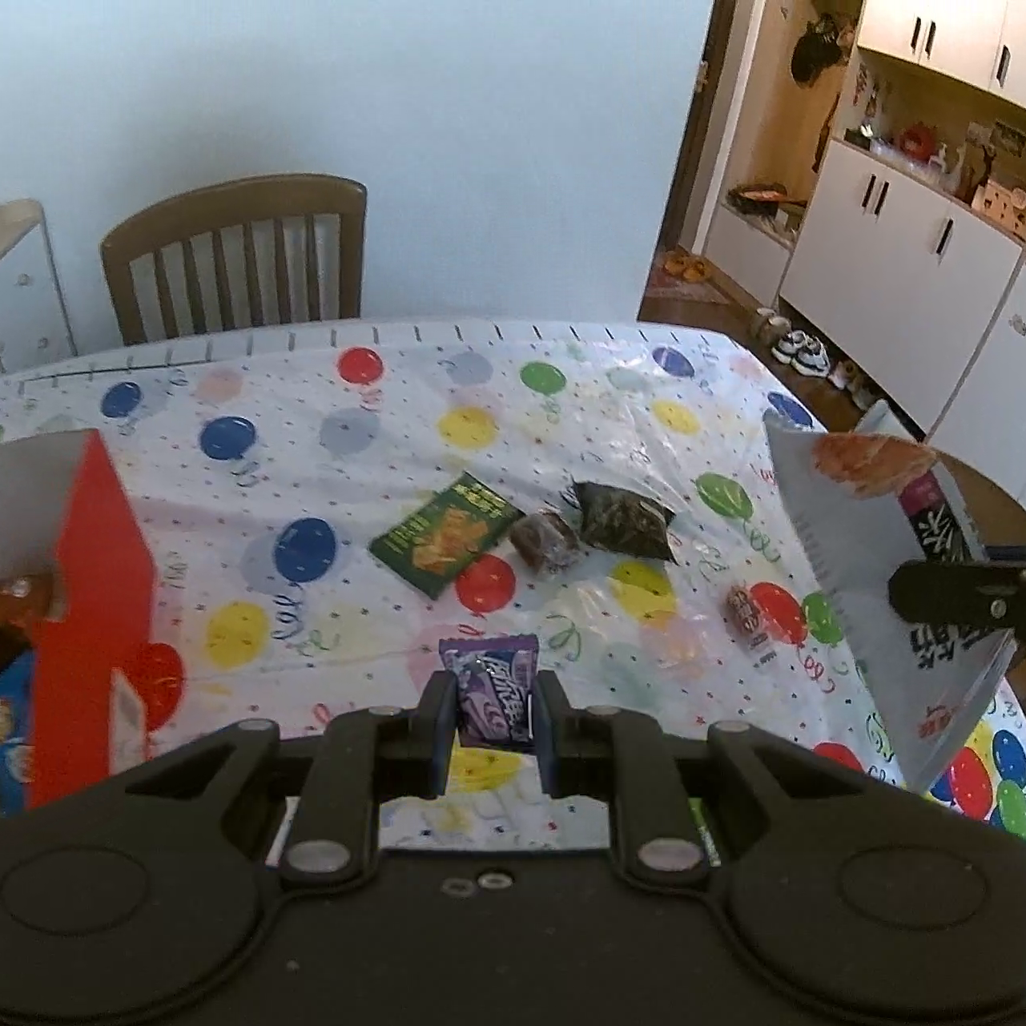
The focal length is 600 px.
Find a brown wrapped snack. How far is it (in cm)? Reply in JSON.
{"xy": [546, 541], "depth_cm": 33.9}
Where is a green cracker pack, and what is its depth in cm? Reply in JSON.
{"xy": [448, 533], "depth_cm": 35.2}
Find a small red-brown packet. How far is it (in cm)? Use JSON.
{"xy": [748, 617], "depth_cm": 33.5}
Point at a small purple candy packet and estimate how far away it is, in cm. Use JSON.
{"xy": [490, 694], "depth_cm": 14.7}
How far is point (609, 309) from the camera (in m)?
1.30
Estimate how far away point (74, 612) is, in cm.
19.5
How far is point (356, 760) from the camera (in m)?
0.08
